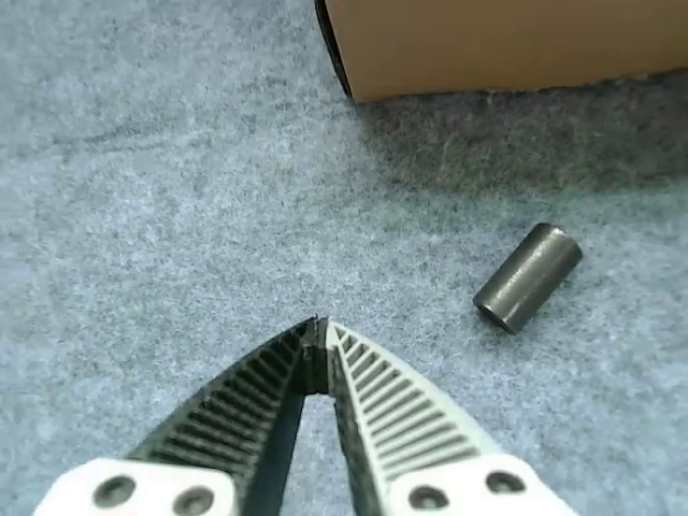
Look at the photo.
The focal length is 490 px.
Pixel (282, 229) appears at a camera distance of 16.8 cm.
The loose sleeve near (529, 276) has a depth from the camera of 15.1 cm.
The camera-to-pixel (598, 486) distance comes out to 15.4 cm.
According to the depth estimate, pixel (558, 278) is 15.1 cm from the camera.
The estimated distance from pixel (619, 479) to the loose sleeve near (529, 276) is 7.1 cm.
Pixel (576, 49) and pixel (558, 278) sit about 6.8 cm from each other.
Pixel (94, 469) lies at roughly 7.4 cm from the camera.
